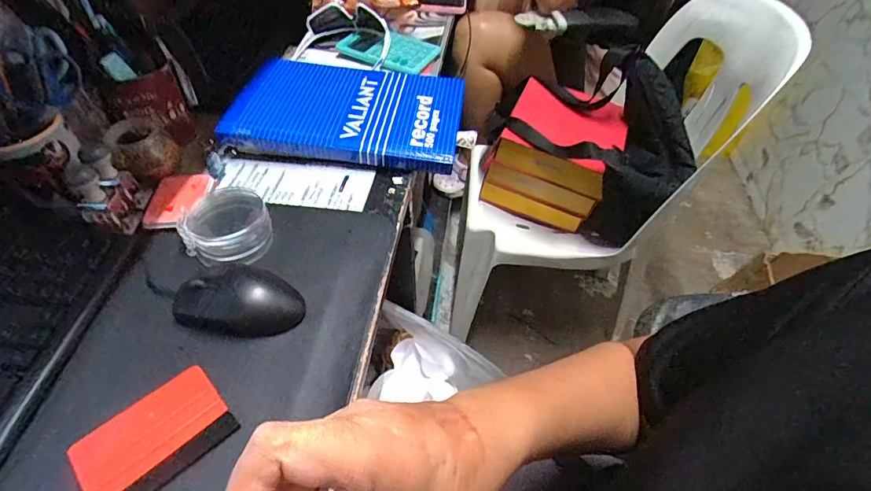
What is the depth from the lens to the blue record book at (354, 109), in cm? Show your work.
Edges: (231, 103), (459, 126)
Actual span across the view ≈ 30.2 cm
Span in the image = sqrt((459 - 231)^2 + (126 - 103)^2) = 229 px
Focal length ≈ 450 px
Depth = focal length * actual span / span in the image = 450 * 30.2 / 229 = 59.3 cm
